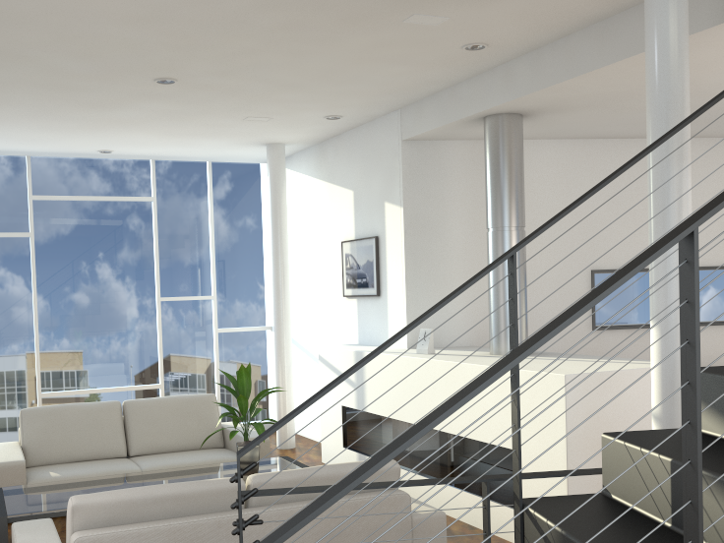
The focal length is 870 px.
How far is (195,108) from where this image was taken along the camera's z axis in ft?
18.0

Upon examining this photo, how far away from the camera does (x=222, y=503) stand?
3.13 m

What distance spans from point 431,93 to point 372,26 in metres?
1.45

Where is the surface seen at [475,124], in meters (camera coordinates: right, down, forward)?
(0.67, -0.87, 5.26)

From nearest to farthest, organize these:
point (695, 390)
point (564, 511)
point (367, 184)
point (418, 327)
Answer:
1. point (695, 390)
2. point (564, 511)
3. point (418, 327)
4. point (367, 184)

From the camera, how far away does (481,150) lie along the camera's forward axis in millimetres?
5824

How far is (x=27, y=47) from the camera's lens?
4.04 m

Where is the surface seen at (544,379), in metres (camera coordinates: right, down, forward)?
(0.82, 0.49, 3.92)

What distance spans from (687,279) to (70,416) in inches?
186

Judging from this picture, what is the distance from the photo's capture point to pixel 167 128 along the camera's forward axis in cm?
609

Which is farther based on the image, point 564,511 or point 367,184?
point 367,184

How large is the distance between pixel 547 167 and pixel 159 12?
3.09m

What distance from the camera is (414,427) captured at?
1.39m

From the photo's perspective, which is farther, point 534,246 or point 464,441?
point 534,246

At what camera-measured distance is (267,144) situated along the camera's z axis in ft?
22.6

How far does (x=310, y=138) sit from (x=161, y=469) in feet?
9.28

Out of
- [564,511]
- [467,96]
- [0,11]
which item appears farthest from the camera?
[467,96]

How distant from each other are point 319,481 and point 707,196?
3.99 metres

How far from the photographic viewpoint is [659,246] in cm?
144

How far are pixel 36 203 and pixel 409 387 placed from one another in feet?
12.3

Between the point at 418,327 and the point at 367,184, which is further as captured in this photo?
the point at 367,184

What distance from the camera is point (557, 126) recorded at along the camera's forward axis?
5.43 meters

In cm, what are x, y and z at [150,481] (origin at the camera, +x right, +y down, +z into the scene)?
(-109, 109, 443)
